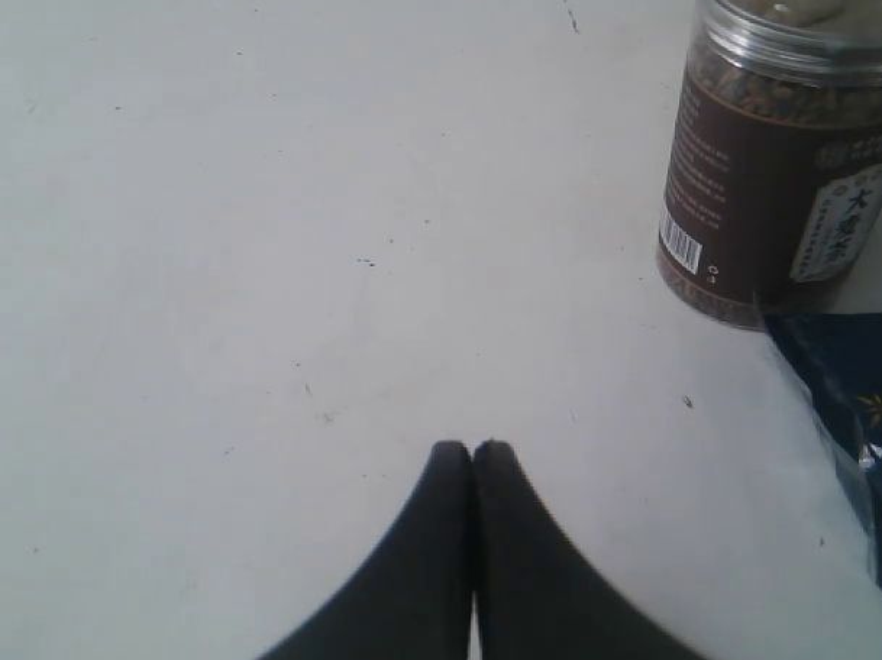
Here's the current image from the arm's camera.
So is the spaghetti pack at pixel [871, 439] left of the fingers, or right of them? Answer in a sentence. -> The lateral correction needed for the spaghetti pack at pixel [871, 439] is to the right.
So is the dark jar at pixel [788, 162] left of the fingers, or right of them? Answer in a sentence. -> The lateral correction needed for the dark jar at pixel [788, 162] is to the right.
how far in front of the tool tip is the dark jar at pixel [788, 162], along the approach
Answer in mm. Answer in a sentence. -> Projected onto the approach axis, the distance from the fingertips to the dark jar at pixel [788, 162] comes to 116 millimeters.
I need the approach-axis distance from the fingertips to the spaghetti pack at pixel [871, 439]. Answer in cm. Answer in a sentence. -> The along-axis distance from the fingertips to the spaghetti pack at pixel [871, 439] works out to 8.3 centimeters.
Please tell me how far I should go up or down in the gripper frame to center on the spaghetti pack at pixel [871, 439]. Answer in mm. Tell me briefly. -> Go 40 millimeters down.
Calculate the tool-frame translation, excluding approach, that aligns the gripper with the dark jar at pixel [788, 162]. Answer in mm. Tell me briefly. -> The gripper should go 96 millimeters right and 36 millimeters up.
